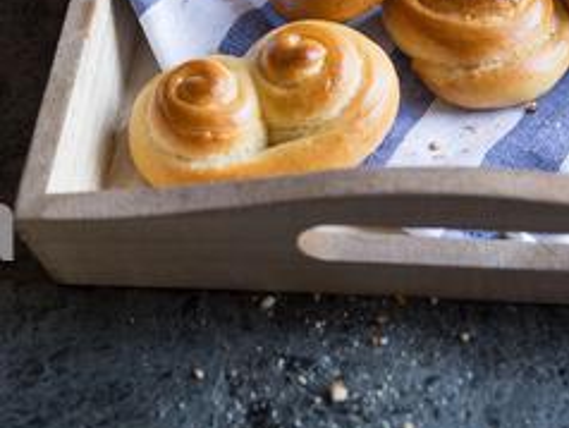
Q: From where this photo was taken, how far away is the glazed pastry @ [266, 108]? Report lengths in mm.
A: ~651 millimetres
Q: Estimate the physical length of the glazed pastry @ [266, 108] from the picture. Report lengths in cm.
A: ~10.0 centimetres
